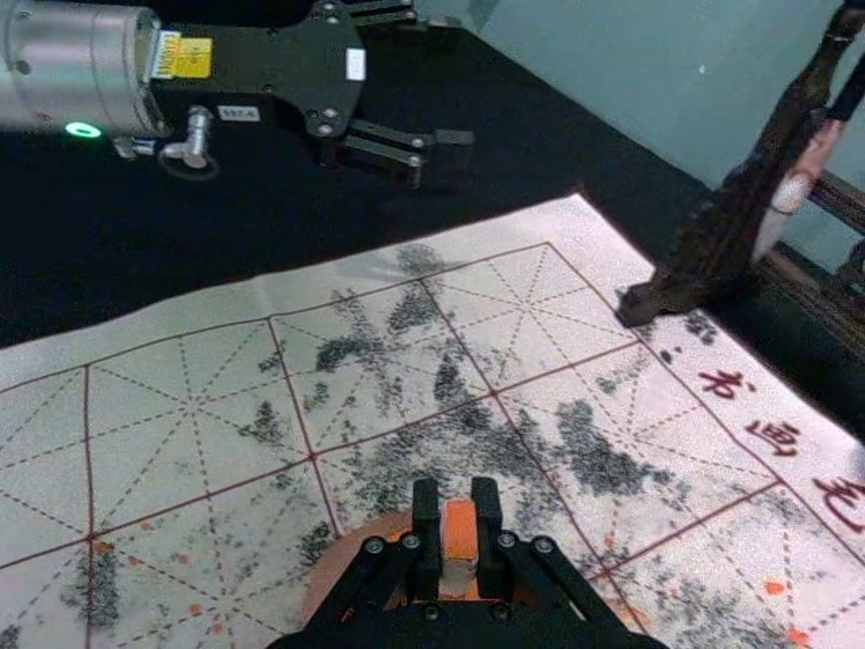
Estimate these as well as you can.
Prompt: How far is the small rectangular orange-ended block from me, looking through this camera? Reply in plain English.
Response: Its depth is about 15 cm.

